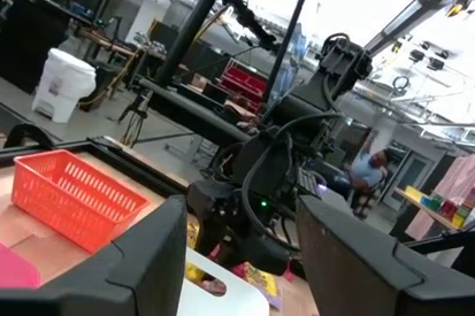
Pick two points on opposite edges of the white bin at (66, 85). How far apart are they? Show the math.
True size: about 63.5 cm
Opposite edges: (49, 115), (77, 58)
Size in the image = sqrt((77 - 49)^2 + (115 - 58)^2) = 64 px
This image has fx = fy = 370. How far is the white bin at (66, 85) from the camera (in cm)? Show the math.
Distance from the camera = focal length * true size / size in the image = 370 * 63.5 / 64 = 367.1 cm
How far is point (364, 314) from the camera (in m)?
0.069
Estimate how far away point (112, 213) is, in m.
0.526
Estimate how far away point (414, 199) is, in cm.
333.8
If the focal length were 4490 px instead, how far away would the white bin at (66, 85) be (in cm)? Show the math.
Distance from the camera = focal length * true size / size in the image = 4490 * 63.5 / 64 = 4454.9 cm
